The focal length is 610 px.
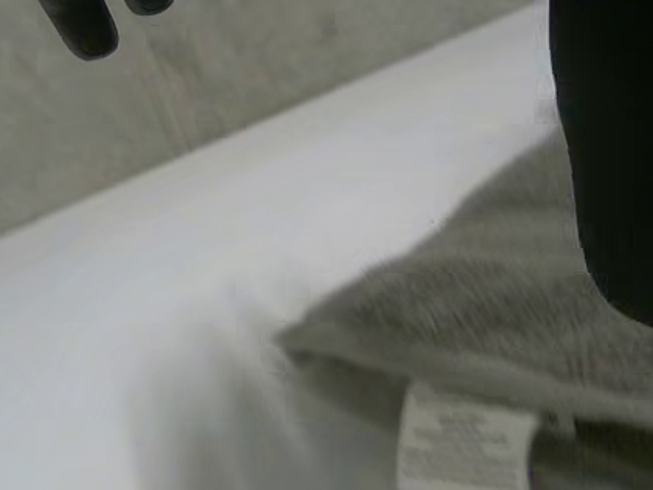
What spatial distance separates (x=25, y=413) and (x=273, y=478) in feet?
0.620

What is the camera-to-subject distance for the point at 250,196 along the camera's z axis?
0.565 metres

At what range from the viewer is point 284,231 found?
499 millimetres

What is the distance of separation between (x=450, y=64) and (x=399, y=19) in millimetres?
101

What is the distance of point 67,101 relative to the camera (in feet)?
2.027

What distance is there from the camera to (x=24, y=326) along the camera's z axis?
48.4cm

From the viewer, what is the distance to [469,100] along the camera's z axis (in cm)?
61.4

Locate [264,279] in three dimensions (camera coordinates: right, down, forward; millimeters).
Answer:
(-46, 26, 461)

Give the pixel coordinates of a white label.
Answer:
(462, 448)

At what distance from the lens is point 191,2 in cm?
63.9

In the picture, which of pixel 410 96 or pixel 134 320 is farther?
pixel 410 96

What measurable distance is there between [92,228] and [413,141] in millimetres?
317

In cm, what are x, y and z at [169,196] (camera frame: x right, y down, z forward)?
(-15.5, -4.9, 60.3)

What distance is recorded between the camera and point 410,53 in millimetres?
766

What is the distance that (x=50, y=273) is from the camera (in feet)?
1.760

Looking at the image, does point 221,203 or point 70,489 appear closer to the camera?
point 70,489

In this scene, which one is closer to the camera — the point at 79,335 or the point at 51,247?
the point at 79,335

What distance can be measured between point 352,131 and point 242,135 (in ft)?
0.447
